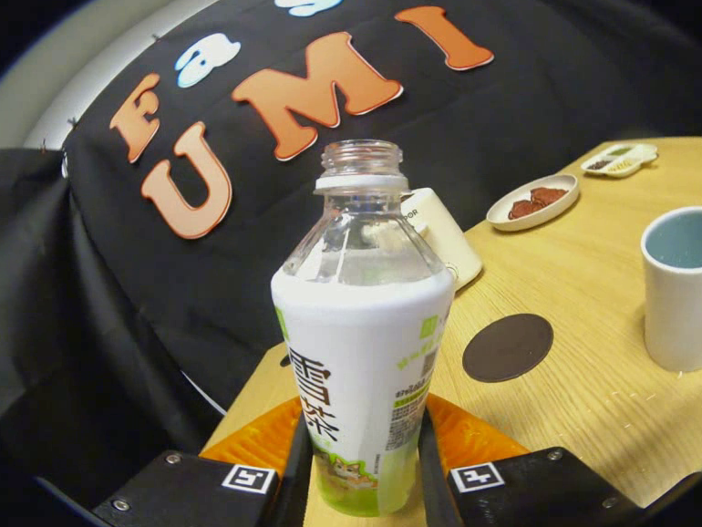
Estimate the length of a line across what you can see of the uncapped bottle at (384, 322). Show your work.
Physical size ~ 5.2 cm
Endpoints: (288, 347), (451, 306)
Size in the image = sqrt((451 - 288)**2 + (347 - 306)**2) = 168 px
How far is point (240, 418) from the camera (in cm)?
44.2
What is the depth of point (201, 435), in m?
0.693
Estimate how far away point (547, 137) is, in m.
0.577
